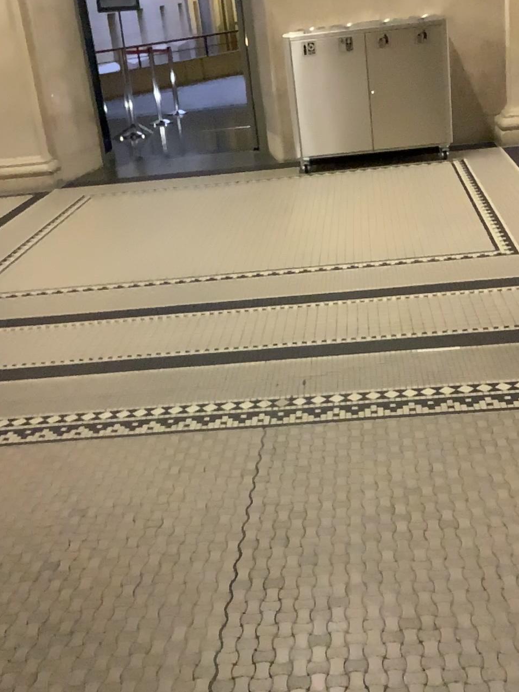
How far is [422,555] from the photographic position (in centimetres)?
215

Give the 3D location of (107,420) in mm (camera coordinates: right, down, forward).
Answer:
(-527, 255, 3085)

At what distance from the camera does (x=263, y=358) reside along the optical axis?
3.41m

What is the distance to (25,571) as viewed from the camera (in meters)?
2.30

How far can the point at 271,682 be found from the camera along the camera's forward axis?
1.84m

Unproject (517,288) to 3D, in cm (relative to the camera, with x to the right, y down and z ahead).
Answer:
(112, -25, 375)

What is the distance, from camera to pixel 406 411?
2.86 m

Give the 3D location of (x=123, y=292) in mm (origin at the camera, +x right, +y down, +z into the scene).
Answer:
(-663, -261, 4303)

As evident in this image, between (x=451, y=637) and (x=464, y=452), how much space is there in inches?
30.4

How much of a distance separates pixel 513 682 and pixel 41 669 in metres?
1.00

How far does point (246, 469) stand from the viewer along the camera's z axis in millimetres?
2662

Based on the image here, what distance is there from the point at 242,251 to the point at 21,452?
2.13 m

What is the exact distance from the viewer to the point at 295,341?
3515 mm

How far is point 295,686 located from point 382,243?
3.12m

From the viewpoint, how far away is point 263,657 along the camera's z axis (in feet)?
6.27

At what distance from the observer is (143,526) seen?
2432 millimetres

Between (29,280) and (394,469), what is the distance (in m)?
2.75

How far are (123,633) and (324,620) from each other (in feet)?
1.50
